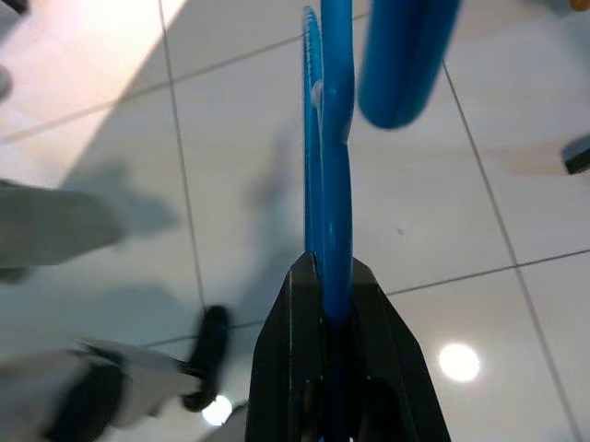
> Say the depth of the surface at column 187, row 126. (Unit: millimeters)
Approximately 845mm.
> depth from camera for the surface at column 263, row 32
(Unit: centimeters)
Approximately 84.0cm.
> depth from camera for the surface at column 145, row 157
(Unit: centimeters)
Approximately 85.7cm.
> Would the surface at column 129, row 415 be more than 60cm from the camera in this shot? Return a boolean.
False
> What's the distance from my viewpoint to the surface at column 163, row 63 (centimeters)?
Approximately 88.9cm.
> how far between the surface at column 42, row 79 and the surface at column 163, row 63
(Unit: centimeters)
Approximately 34.7cm.
